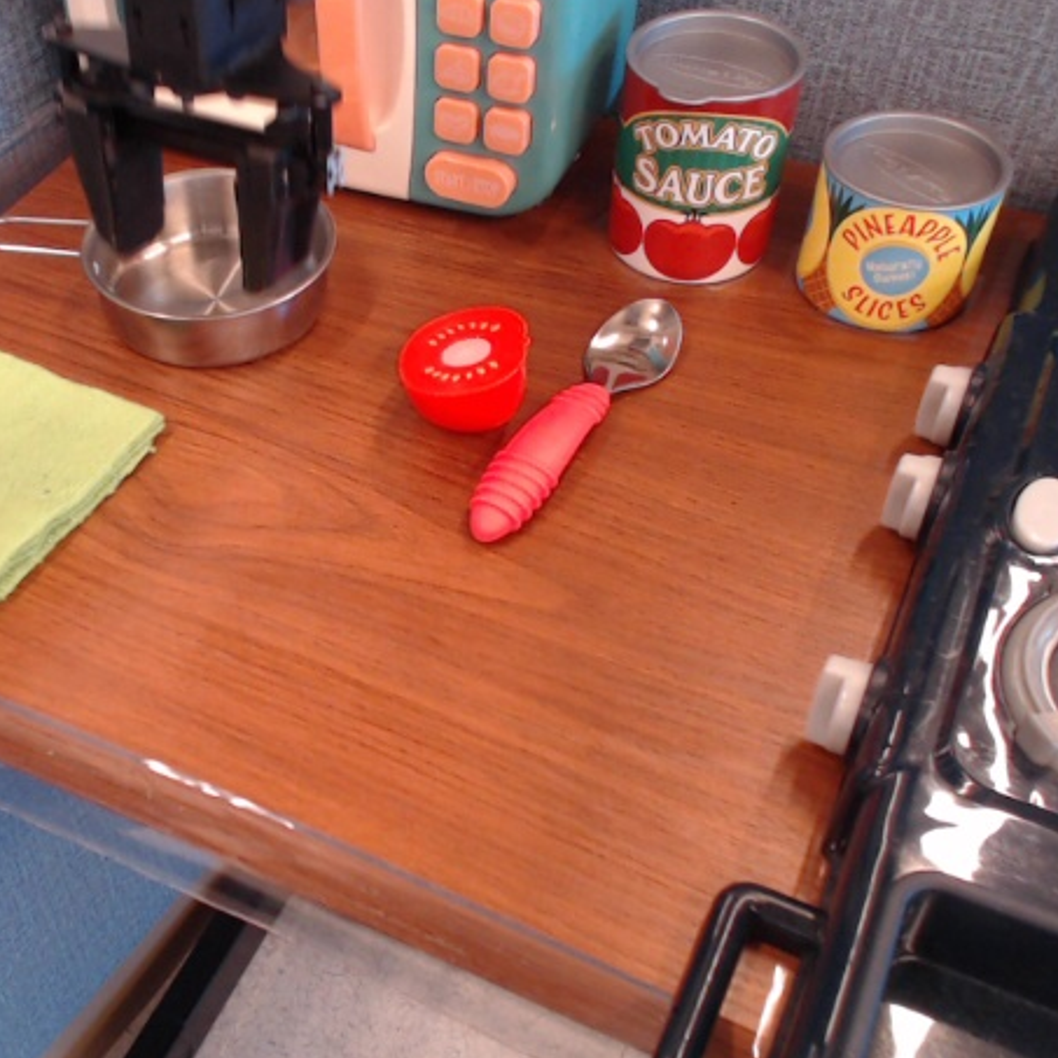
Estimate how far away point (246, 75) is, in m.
0.420
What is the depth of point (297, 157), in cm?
41.9
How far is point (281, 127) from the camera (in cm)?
41.8
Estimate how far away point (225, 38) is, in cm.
41.5
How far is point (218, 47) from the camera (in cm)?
41.3
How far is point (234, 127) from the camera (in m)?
0.435
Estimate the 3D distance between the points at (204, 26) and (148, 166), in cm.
7.3
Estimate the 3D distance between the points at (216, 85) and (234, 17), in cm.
2.1
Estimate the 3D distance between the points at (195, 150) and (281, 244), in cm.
4.0
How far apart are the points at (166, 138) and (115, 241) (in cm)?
4.2
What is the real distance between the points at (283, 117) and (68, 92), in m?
0.078
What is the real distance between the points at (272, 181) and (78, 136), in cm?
7.2
